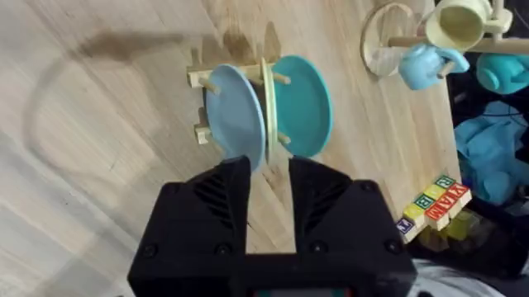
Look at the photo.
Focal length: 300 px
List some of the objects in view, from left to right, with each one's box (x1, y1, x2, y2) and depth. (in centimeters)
1. light blue plate: [206, 64, 265, 171], 30.2 cm
2. yellow plate: [260, 58, 278, 163], 28.0 cm
3. teal plate: [272, 55, 332, 158], 32.3 cm
4. wooden mug tree: [361, 0, 529, 79], 42.7 cm
5. wooden letter block: [396, 218, 418, 243], 59.1 cm
6. light blue mug: [398, 44, 469, 90], 34.3 cm
7. wooden letter block: [403, 204, 426, 229], 59.6 cm
8. wooden letter block: [414, 195, 435, 210], 60.2 cm
9. wooden letter block: [424, 185, 446, 200], 60.7 cm
10. wooden letter block: [425, 204, 450, 231], 57.1 cm
11. cream mug: [425, 0, 508, 52], 32.1 cm
12. wooden letter block: [435, 176, 455, 189], 61.1 cm
13. wooden letter block: [436, 193, 462, 218], 57.6 cm
14. wooden letter block: [446, 182, 469, 198], 58.9 cm
15. light blue cloth: [455, 101, 529, 205], 186.9 cm
16. teal mug: [476, 54, 529, 95], 31.3 cm

